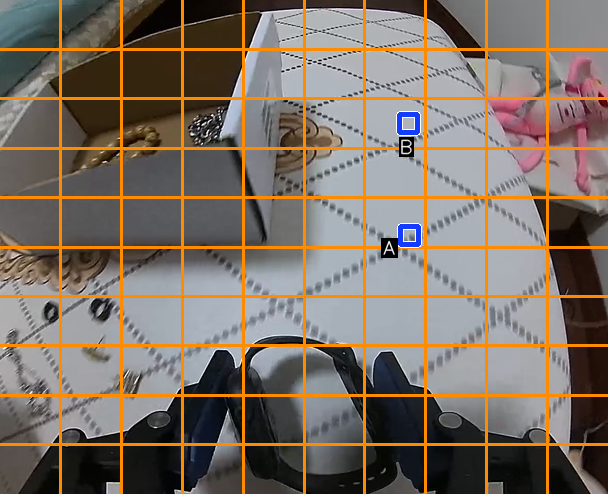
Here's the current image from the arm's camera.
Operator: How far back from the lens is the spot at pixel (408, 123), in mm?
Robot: 191 mm.
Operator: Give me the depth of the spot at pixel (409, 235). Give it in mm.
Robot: 155 mm.
